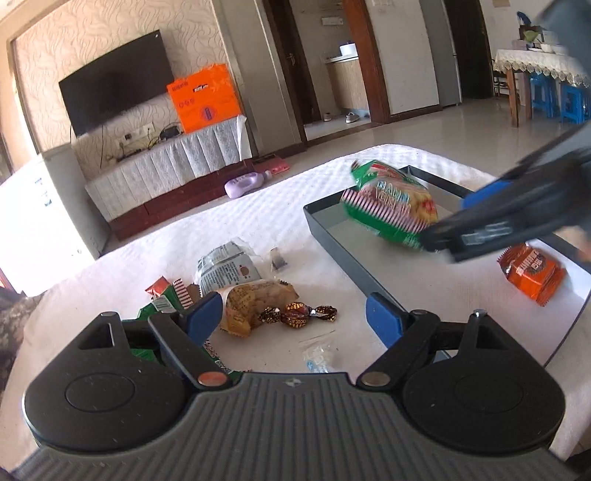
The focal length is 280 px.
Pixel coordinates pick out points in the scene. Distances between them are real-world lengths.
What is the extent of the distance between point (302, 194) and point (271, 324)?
0.962 ft

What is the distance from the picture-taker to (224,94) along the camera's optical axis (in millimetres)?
1753

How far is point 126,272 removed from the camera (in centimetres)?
43.4

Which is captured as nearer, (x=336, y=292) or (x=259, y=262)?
(x=336, y=292)

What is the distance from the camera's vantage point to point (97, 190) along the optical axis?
171.0 centimetres

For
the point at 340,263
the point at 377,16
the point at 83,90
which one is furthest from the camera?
the point at 377,16

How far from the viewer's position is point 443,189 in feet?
1.085

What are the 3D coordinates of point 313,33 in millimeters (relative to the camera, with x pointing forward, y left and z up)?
(3290, -273, 2905)

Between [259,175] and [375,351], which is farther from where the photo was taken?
[259,175]

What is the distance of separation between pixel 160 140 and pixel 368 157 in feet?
6.770

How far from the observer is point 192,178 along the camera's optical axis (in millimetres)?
1960

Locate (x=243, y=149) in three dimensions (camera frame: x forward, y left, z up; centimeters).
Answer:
(198.7, 38.5, 61.4)

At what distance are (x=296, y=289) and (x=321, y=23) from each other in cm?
434.0

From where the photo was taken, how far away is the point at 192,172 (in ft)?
6.357

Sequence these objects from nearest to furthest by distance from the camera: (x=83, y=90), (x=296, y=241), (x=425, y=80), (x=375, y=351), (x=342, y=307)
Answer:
1. (x=375, y=351)
2. (x=342, y=307)
3. (x=296, y=241)
4. (x=83, y=90)
5. (x=425, y=80)

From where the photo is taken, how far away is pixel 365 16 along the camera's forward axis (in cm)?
221.8

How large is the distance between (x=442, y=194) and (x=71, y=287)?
722 mm

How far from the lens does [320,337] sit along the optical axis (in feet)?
0.780

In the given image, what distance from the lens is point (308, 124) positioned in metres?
3.631

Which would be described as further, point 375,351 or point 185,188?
point 185,188

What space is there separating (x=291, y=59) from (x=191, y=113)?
235.0 cm

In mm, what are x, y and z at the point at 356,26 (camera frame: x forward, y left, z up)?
(2371, -680, 2272)

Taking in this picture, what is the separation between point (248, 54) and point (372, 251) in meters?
2.408
